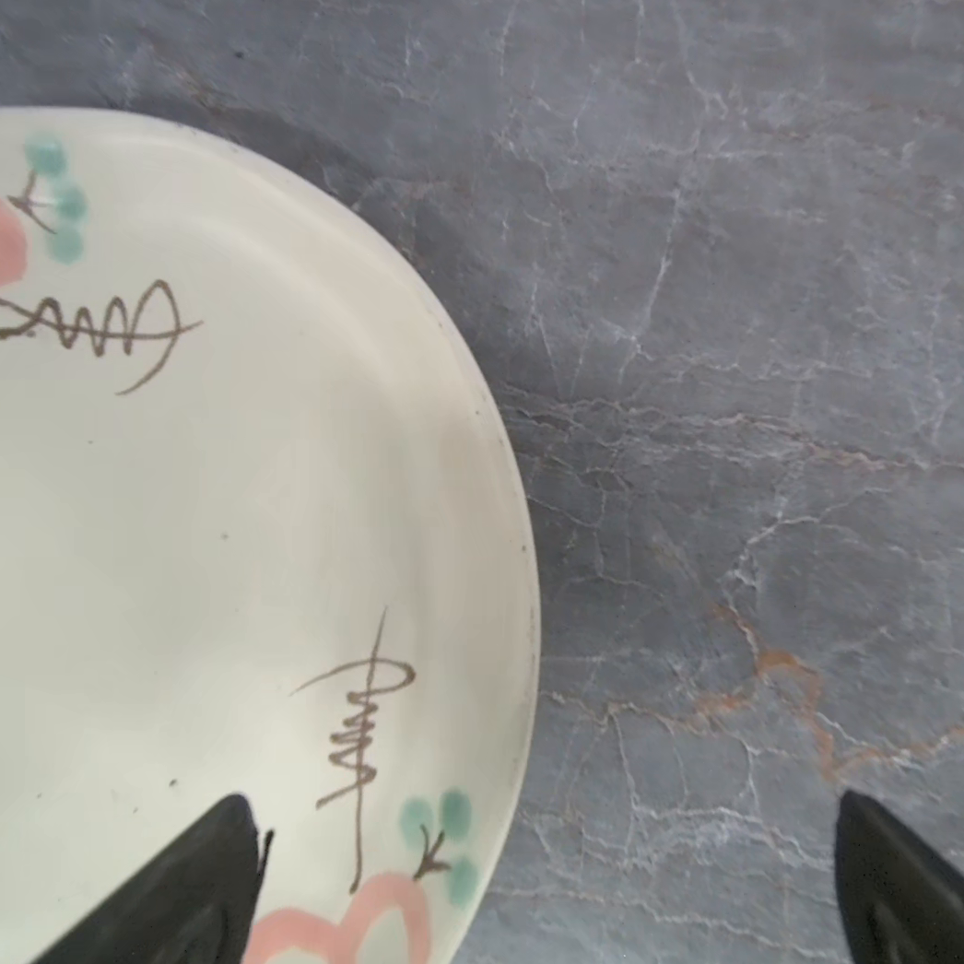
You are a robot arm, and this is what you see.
How far away from the fingertips is the cream printed plate at pixel (104,527)? Round it. Tell me briefly.
The cream printed plate at pixel (104,527) sits 11 centimetres from the gripper's fingertips.

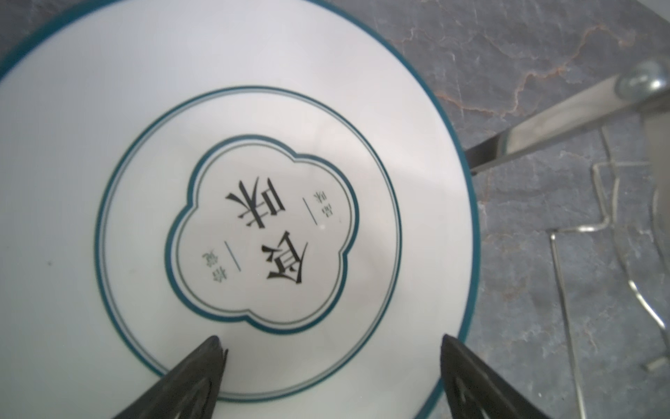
How far away from the fingertips is the cream plate at pixel (236,188)? Round it. Tell me briefly.
The cream plate at pixel (236,188) sits 8 centimetres from the gripper's fingertips.

